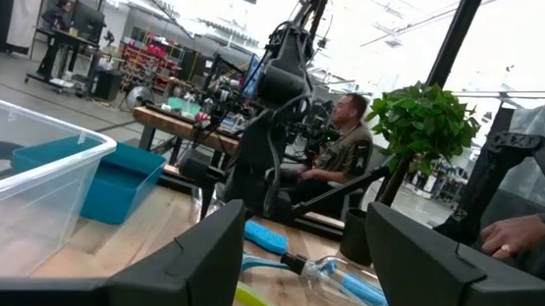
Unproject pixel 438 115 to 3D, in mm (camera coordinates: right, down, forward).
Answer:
(325, -74, 611)

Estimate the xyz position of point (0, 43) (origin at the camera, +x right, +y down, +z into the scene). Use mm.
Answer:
(-3808, -1531, 4596)

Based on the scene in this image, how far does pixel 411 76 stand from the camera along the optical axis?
14.030ft

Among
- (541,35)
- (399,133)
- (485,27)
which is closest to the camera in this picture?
(399,133)

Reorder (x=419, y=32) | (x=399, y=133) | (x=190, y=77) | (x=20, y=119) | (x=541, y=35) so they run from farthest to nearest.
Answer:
(x=190, y=77), (x=419, y=32), (x=541, y=35), (x=399, y=133), (x=20, y=119)

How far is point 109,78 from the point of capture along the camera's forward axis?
4761 mm

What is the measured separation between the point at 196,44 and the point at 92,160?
15.999 ft

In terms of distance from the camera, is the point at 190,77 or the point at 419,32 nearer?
the point at 419,32

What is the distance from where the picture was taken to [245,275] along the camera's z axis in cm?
50.8

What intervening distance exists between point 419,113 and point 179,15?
16.114 ft

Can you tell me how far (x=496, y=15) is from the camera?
3.20 m

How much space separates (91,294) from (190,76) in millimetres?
5047

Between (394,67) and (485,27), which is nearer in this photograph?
(485,27)

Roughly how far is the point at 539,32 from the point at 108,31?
5321mm

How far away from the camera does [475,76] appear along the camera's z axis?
387.4 cm

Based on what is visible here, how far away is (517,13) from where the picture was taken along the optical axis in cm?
302.2

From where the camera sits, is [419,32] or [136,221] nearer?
[136,221]

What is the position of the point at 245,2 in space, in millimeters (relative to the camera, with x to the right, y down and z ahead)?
(-402, -2227, 4770)

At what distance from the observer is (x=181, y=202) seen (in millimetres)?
706

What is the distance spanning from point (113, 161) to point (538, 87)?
4245 mm

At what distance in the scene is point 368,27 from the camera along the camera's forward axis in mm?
4560

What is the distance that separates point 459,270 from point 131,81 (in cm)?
530.8

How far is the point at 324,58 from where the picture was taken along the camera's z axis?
4647 mm
